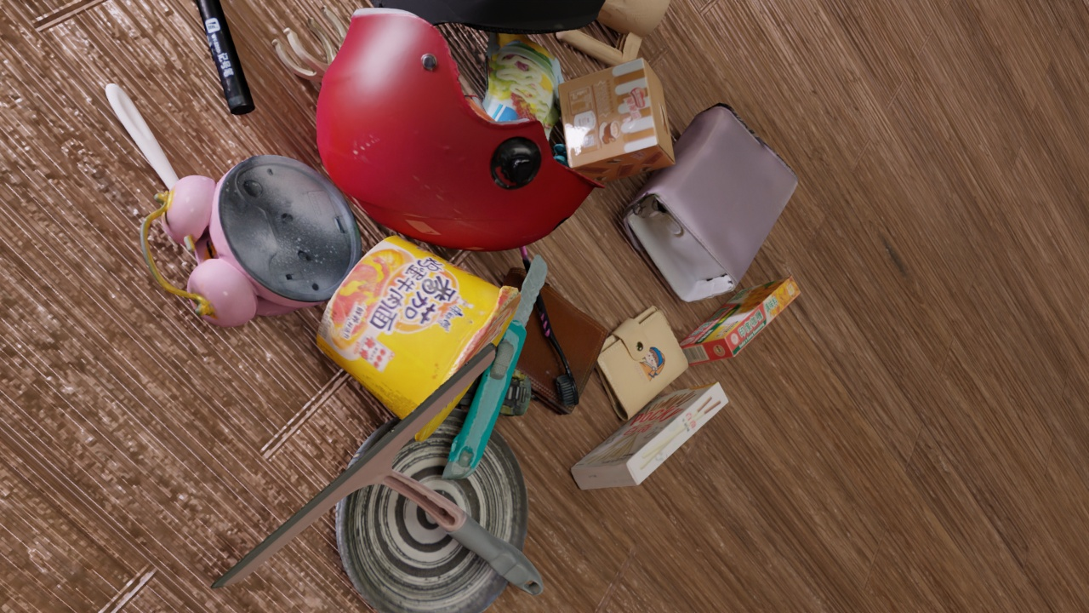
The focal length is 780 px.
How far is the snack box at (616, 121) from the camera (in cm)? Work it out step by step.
Edges: (602, 70), (629, 176)
Actual size ~ 11.4 cm
Size in pixels = sqrt((629 - 602)**2 + (176 - 70)**2) = 109 px
Distance = focal length * actual size / size in pixels = 780 * 11.4 / 109 = 81.6 cm
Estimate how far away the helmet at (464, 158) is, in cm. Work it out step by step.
Edges: (349, 20), (564, 222)
Actual size ~ 23.7 cm
Size in pixels = sqrt((564 - 349)**2 + (222 - 20)**2) = 295 px
Distance = focal length * actual size / size in pixels = 780 * 23.7 / 295 = 62.7 cm
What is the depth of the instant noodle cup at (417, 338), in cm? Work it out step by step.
Edges: (512, 287), (397, 417)
Actual size ~ 13.4 cm
Size in pixels = sqrt((512 - 397)**2 + (417 - 287)**2) = 174 px
Distance = focal length * actual size / size in pixels = 780 * 13.4 / 174 = 60.1 cm
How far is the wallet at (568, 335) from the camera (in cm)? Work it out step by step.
Edges: (501, 283), (602, 347)
Actual size ~ 11.4 cm
Size in pixels = sqrt((602 - 501)**2 + (347 - 283)**2) = 120 px
Distance = focal length * actual size / size in pixels = 780 * 11.4 / 120 = 74.1 cm
